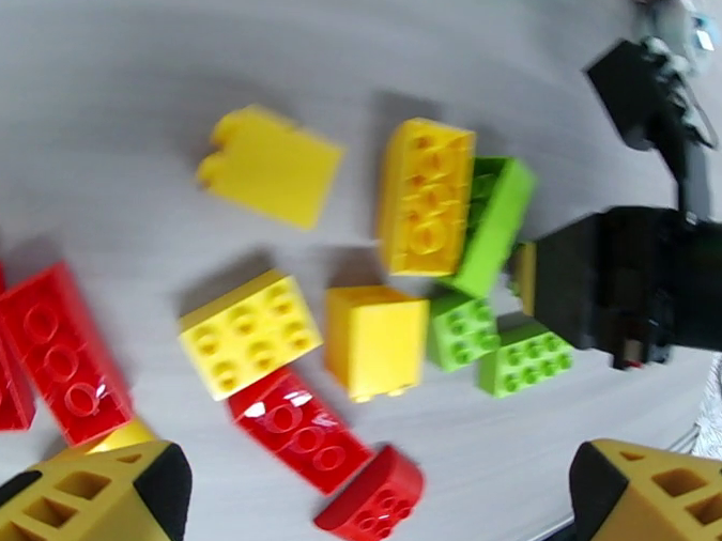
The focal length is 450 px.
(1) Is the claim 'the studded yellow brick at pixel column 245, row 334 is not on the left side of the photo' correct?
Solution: no
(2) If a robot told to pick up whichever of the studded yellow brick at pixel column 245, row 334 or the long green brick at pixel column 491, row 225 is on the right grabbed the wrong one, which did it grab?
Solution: the studded yellow brick
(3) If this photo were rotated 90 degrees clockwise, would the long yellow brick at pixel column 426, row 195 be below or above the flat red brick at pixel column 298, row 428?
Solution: below
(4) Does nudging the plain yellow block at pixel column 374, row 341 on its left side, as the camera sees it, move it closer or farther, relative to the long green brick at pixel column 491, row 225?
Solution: closer
